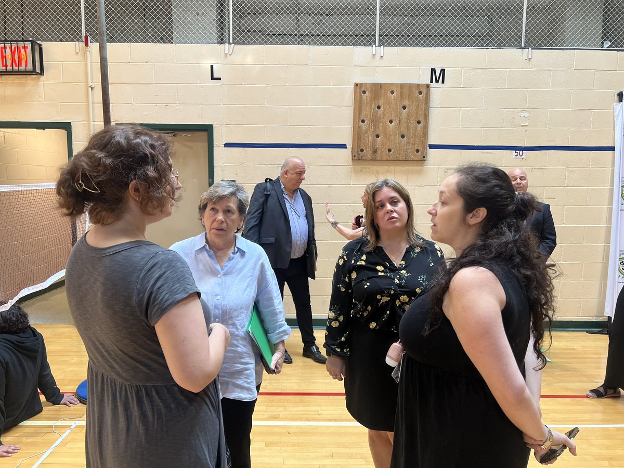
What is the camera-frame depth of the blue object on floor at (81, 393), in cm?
317.7
